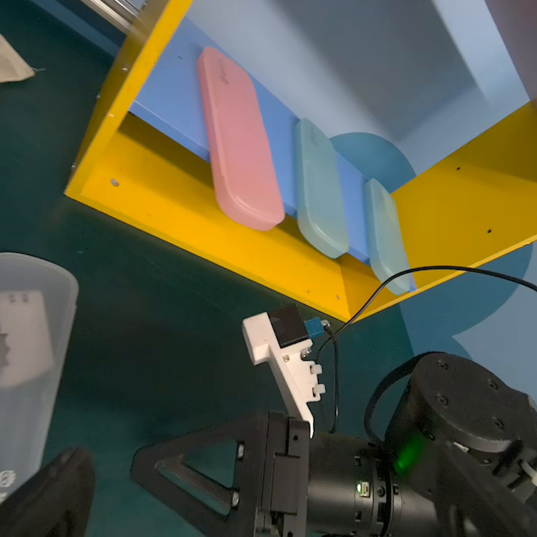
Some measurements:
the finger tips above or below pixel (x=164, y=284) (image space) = Below
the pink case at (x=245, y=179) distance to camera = 32.0 cm
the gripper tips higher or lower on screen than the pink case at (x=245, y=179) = Lower
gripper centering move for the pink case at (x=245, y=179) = Left: 1.8 cm, then up: 0.2 cm
